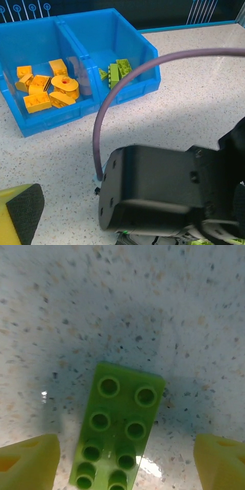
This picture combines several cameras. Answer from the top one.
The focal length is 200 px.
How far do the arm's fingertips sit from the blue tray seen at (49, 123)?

32.7 cm

